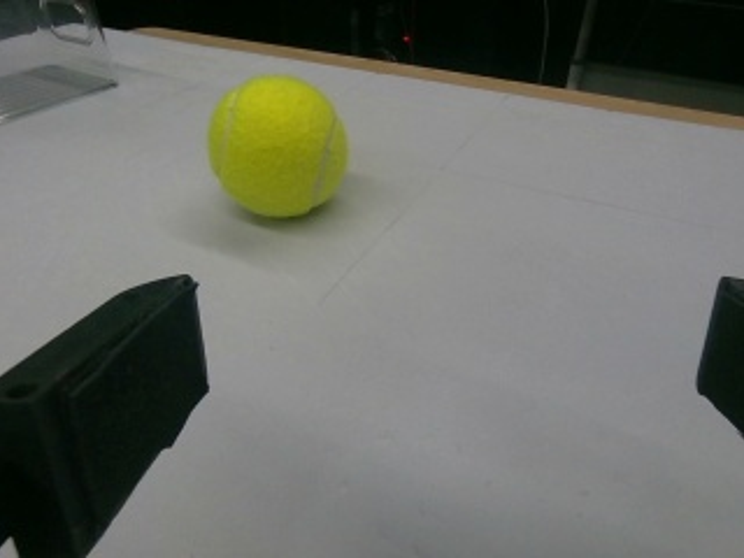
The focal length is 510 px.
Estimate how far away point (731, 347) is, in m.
0.084
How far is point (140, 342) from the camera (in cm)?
6.9
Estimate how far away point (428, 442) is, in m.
0.159
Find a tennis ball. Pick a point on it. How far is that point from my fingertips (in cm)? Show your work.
Where the fingertips would meet: pixel (448, 308), depth ~ 11.2 cm
Tennis ball: pixel (277, 138), depth ~ 21.5 cm
Forward = object depth - fingertip depth = 21.5 - 11.2 = 10.3 cm
Right of the fingertips ~ -6.4 cm
Down from the fingertips ~ -6.6 cm
Straight-line distance = sqrt(forward**2 + right**2 + down**2) = sqrt(10.3**2 + (-6.4)**2 + (-6.6)**2) = 13.8 cm
